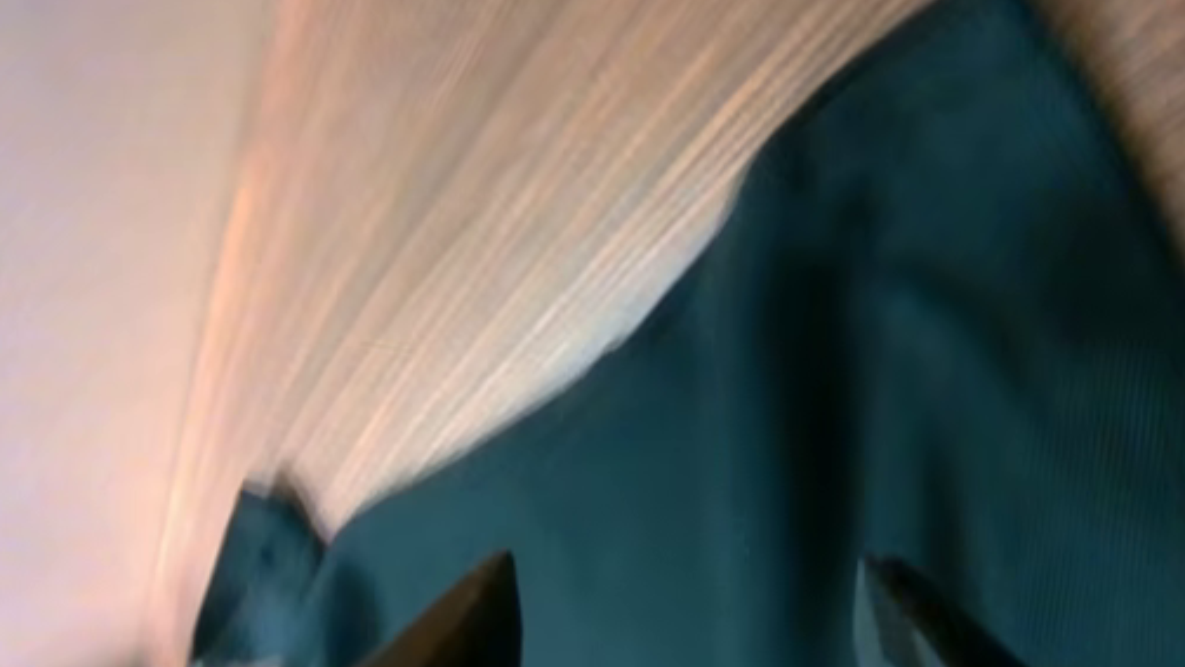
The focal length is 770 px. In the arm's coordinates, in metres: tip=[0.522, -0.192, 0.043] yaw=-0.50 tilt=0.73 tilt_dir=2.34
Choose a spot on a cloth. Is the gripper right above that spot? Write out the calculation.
Cloth: pixel (919, 382)
Where the gripper would land: (905, 457)
Offset right in the image ≈ 0.002 m
Offset up in the image ≈ 0.015 m
Image right, in the arm's axes = (cos(yaw), sin(yaw)) = (cos(-0.50), sin(-0.50)) = (0.878, -0.479)
Image up, in the arm's axes = (-sin(yaw), cos(yaw)) = (0.479, 0.878)
Move = offset right · image right + offset up · image up = 0.002 · (0.878, -0.479) + 0.015 · (0.479, 0.878) = (0.009, 0.012) m
New position = tip + move = (0.522, -0.192) + (0.009, 0.012) = (0.531, -0.180) m
Length of the move = √(0.009² + 0.012²) = 0.015 m
Lined up (within 0.02 m)? 0.015 < 0.02, so yes
